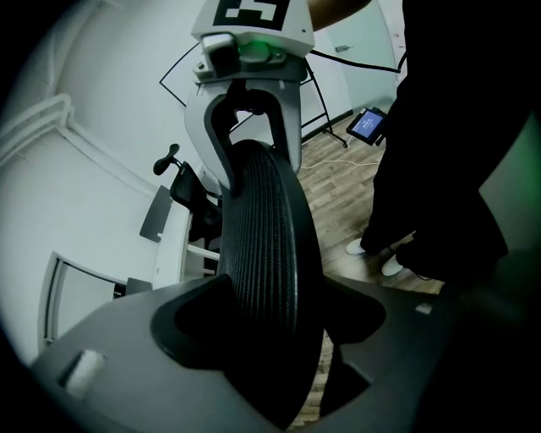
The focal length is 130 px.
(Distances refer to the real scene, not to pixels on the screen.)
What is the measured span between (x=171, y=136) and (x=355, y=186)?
2.246 meters

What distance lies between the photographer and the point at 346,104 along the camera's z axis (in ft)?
4.663

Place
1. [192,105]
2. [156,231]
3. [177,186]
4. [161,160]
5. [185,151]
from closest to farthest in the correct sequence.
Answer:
[192,105], [161,160], [177,186], [156,231], [185,151]

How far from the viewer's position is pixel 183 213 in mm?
1119

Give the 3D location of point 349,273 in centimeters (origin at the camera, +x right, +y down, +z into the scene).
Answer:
(64.9, 49.0, 88.1)

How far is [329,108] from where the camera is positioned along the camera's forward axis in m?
1.464

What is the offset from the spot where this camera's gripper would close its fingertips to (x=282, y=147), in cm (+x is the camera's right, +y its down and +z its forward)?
(0.5, -11.8, 0.5)

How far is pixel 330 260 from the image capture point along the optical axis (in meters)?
1.007

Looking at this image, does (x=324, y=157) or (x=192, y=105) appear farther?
(x=324, y=157)

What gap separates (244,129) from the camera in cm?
147.6

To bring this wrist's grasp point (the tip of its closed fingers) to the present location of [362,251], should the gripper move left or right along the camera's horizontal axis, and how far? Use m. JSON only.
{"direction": "right", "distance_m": 0.716}

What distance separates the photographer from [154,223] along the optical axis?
1.186 metres

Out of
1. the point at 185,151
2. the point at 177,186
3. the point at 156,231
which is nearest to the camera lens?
the point at 177,186

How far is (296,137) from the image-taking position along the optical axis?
10.8cm

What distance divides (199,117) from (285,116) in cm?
7.7

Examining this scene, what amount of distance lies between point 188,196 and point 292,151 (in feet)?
3.987

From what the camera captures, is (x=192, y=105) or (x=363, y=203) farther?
(x=363, y=203)

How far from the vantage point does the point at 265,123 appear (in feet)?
4.847

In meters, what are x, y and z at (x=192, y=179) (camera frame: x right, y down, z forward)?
(-0.802, -0.351, 1.174)

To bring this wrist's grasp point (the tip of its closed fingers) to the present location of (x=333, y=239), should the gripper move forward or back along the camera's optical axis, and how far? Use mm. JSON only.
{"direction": "forward", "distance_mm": 955}

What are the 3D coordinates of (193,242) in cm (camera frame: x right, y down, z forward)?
(-113.5, 43.1, 171.5)

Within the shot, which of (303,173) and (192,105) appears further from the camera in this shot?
(303,173)

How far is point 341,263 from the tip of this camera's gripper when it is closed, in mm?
1089

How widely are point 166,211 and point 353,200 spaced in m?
2.207

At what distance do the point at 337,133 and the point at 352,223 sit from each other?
141.9 centimetres

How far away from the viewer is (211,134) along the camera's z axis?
0.323 ft

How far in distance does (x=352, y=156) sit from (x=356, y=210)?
0.733 m
